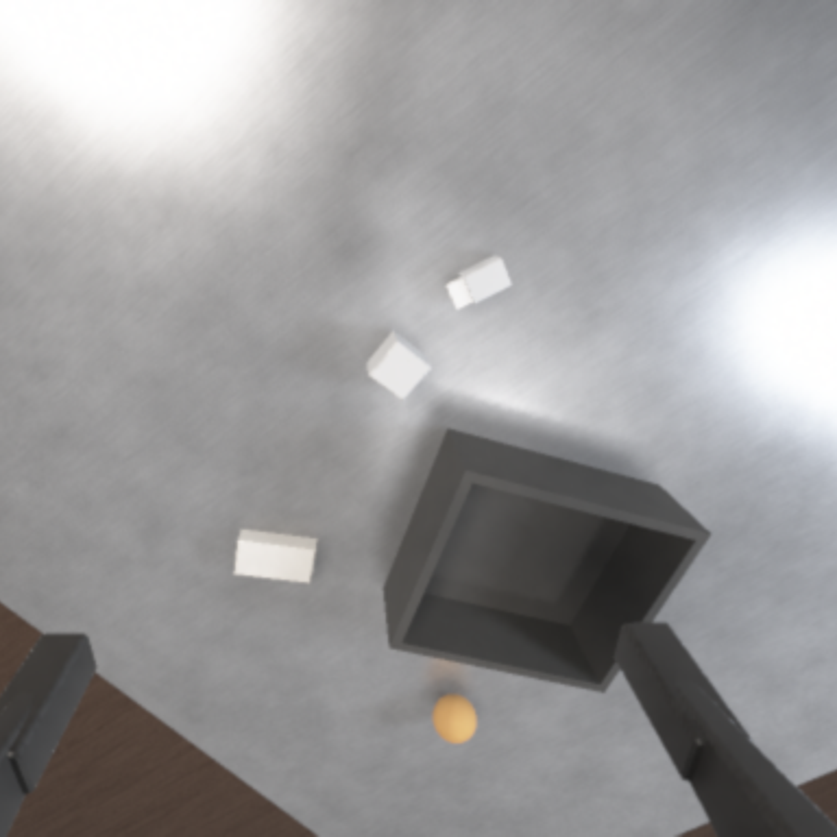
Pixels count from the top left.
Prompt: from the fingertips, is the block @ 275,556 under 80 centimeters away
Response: yes

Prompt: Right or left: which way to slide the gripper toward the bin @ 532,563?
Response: right

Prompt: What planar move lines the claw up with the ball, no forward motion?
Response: right by 9.2 centimeters and down by 35.2 centimeters

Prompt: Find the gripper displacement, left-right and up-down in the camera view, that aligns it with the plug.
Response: right by 8.1 centimeters and up by 2.7 centimeters

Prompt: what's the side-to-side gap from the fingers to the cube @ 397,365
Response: right by 3.1 centimeters

